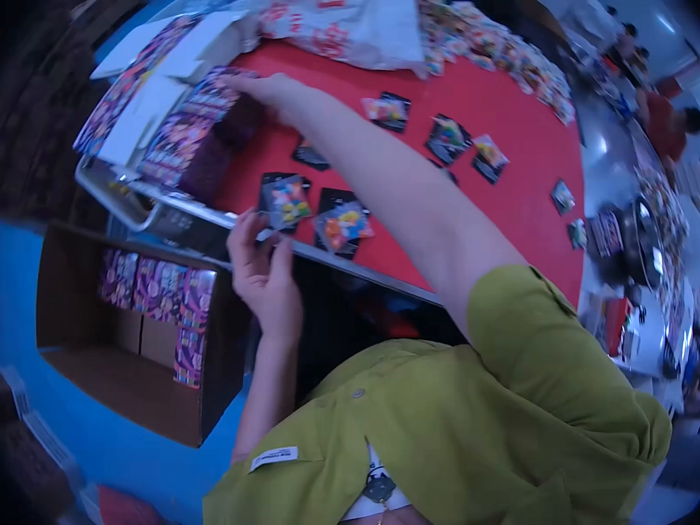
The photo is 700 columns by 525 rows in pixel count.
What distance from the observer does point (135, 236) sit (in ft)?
2.070

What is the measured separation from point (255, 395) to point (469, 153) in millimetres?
504

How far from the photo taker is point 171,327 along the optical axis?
631 mm

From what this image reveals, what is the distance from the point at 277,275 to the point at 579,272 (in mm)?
606

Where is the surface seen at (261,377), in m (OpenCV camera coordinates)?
(-0.104, 0.133, 0.281)

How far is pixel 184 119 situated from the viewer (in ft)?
0.880

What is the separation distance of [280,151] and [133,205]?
478mm

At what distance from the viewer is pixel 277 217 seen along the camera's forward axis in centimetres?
37.0

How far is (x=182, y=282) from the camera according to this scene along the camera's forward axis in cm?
65.3

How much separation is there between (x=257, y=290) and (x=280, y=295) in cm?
2.4

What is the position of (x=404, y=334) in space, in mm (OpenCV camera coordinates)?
(118, 155, 562)

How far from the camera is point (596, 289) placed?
443 millimetres

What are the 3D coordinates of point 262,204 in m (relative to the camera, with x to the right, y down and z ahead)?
(-0.127, -0.083, 0.368)

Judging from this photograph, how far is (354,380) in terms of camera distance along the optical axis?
253 millimetres

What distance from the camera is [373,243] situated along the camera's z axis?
0.398 metres

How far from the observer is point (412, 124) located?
414mm
